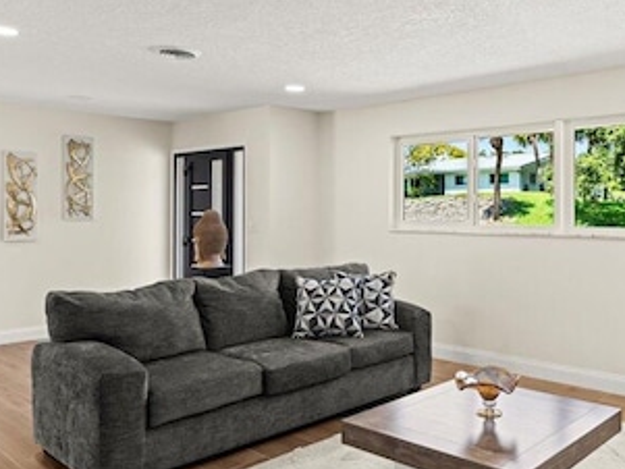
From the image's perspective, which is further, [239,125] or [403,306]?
[239,125]

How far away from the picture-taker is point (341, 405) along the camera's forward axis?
390 cm

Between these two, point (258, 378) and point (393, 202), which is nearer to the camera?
point (258, 378)

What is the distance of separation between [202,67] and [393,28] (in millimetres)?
1726

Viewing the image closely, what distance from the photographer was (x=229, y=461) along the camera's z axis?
11.2ft

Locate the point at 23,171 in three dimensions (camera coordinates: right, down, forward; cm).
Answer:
(-279, -63, 699)

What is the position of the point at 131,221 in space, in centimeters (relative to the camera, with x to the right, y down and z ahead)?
(-197, -15, 771)

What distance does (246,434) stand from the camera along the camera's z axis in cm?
350

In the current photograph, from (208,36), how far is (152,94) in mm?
2183

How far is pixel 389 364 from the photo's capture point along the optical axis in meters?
4.14

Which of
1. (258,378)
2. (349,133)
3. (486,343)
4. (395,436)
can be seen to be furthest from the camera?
(349,133)

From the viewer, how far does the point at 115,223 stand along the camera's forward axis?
7.58 m

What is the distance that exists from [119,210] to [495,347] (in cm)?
459

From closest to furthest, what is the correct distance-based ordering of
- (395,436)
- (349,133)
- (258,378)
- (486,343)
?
(395,436) → (258,378) → (486,343) → (349,133)

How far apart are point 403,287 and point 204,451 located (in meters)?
2.93

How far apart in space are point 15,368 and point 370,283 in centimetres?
315

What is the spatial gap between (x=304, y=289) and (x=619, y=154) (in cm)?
245

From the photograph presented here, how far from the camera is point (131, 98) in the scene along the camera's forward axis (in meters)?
6.27

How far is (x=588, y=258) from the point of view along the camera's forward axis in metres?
4.36

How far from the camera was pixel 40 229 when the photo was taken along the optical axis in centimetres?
711

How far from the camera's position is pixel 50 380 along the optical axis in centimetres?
345

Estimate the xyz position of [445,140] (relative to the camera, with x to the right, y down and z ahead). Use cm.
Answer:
(120, -85, 554)

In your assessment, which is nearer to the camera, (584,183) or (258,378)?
(258,378)
